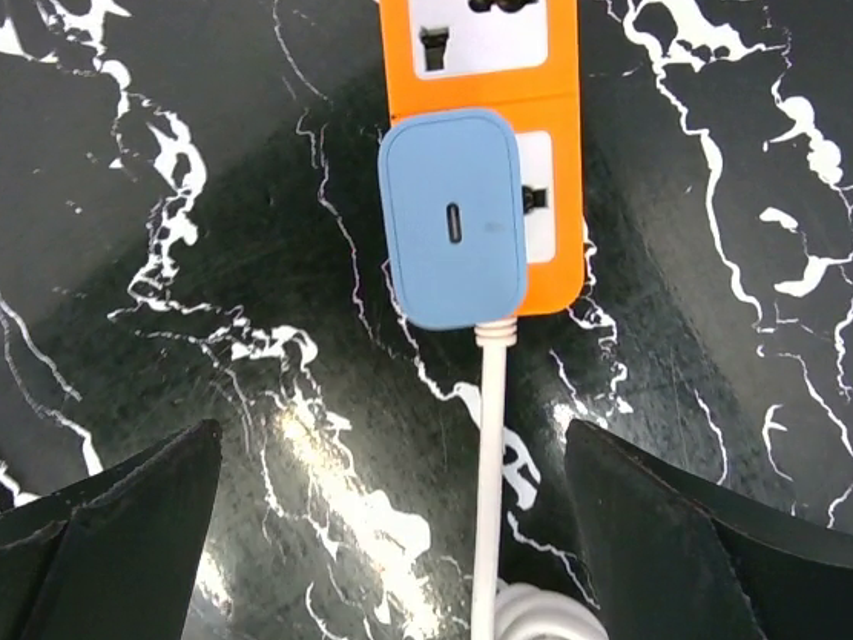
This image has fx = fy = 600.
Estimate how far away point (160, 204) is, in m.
0.20
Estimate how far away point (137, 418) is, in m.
0.23
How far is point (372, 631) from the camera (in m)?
0.24
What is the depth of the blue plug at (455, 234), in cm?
11.2
